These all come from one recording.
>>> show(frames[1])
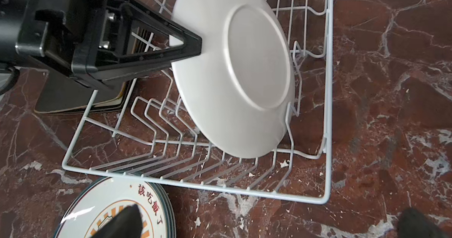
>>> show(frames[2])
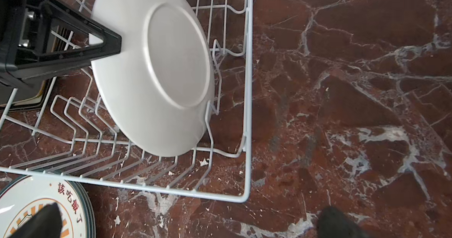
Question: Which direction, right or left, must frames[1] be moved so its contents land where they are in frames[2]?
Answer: Left.

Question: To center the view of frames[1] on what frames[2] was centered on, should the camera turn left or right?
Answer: Right.

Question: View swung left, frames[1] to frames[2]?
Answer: No.

